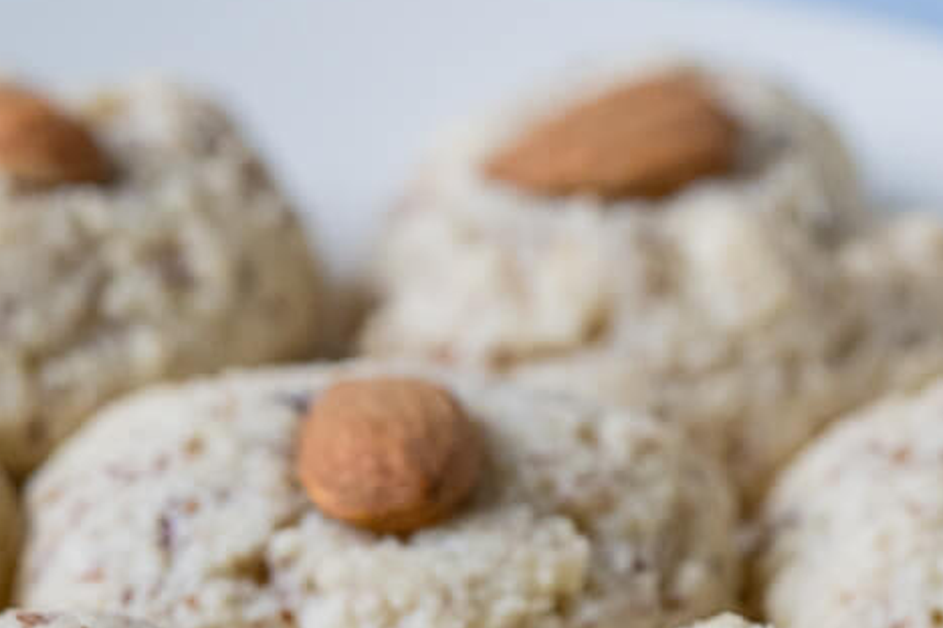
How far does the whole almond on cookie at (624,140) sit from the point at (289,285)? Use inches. approx 1.3 inches
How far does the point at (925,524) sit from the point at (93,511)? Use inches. approx 2.7 inches
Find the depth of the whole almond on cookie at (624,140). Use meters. That's 0.510 meters.
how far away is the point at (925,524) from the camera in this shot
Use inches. 18.2 inches or so.
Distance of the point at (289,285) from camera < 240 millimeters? no
